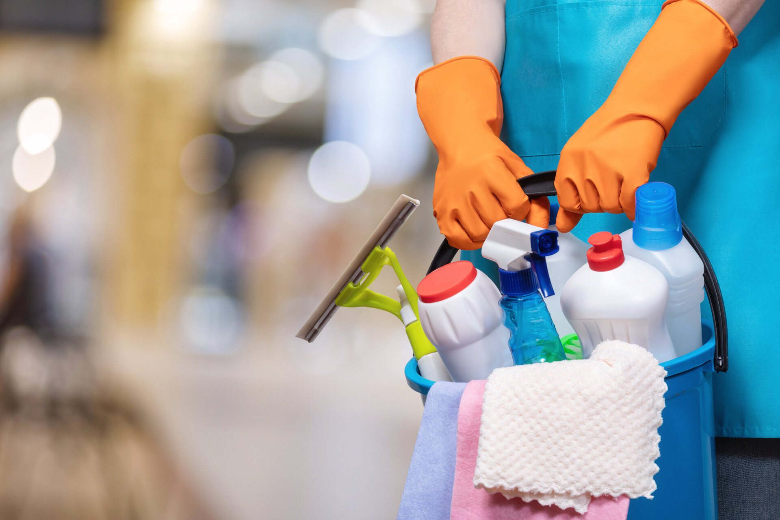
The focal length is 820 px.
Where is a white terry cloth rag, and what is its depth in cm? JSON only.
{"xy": [573, 428], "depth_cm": 60.9}
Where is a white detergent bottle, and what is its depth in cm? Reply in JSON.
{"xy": [668, 260], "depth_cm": 71.8}
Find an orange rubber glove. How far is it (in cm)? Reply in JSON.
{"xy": [473, 153], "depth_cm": 88.7}
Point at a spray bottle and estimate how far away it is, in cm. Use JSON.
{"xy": [524, 289], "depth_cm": 71.7}
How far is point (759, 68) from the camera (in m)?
0.916
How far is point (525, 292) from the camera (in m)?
0.718
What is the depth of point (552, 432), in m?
0.612
